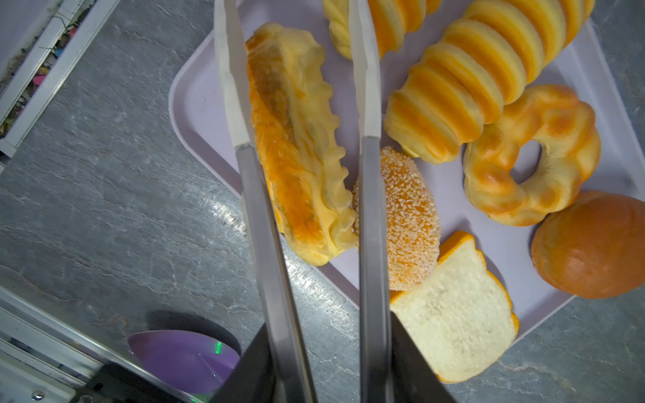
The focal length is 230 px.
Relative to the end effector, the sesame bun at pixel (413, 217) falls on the right.
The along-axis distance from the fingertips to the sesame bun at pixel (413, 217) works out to 6.6 cm.
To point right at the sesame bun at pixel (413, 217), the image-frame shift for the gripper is up.
